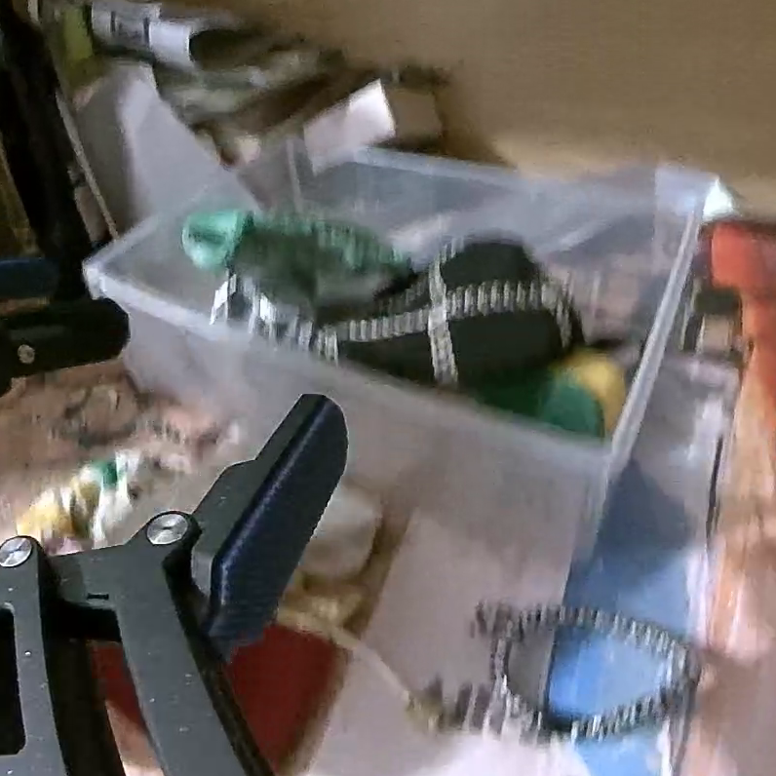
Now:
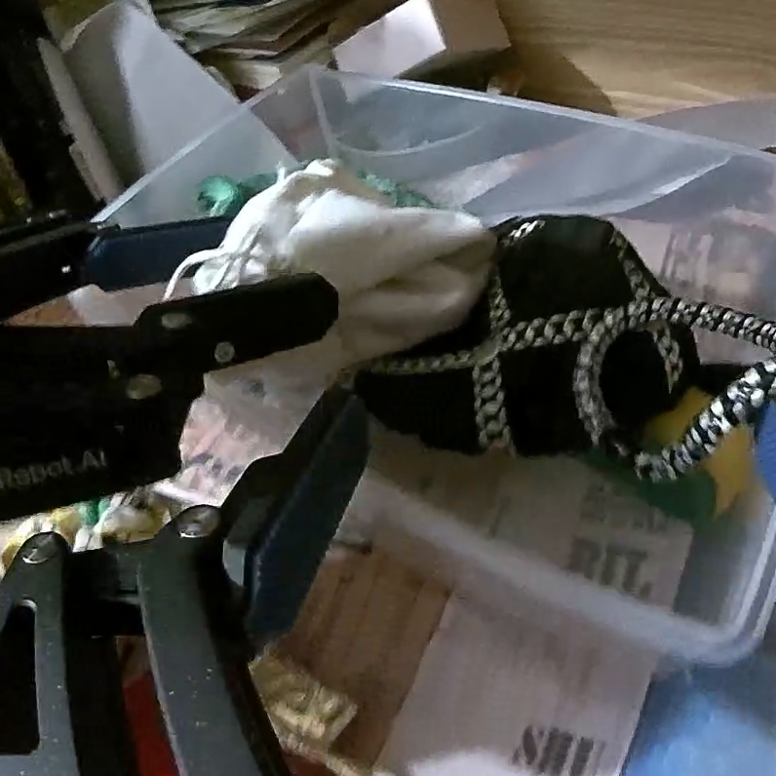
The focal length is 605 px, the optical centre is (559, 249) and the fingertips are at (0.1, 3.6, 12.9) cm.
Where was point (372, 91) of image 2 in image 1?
[334, 163]
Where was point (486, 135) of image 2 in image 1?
[425, 197]
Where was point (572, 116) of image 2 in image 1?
[493, 182]
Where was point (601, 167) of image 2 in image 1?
[516, 221]
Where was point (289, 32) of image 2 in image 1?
[267, 112]
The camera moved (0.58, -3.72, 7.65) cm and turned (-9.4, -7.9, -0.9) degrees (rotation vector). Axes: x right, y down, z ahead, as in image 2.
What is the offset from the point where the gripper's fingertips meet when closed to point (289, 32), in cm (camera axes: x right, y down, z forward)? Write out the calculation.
Same point in image 1: (267, 112)
Lens distortion: large, but it mostly cancels out here
Corrected for the turn = (267, 112) rotated by (9.4, 7.9, 0.9) degrees = (355, 9)
Shift in x = 355 − 289 = 66 px
Pixels from centre = 355 − 559 = -204 px
Depth = (focal length × move right − pixels from centre × move ahead) ÷ shift = (605 × 0.58 − (-204) × 7.65) ÷ 66 = (350.9 − (-1560.6)) ÷ 66 = 1911.5 ÷ 66 = 29.0 cm
Right of the camera ≈ -14.7 cm
Down from the camera ≈ -11.7 cm
From the fingertips = (right, down, depth) − fingertips = (-14.7, -11.7, 29.0) − (0.1, 3.6, 12.9) = (-14.8, -15.3, 16.1) cm
Between the fingers? no
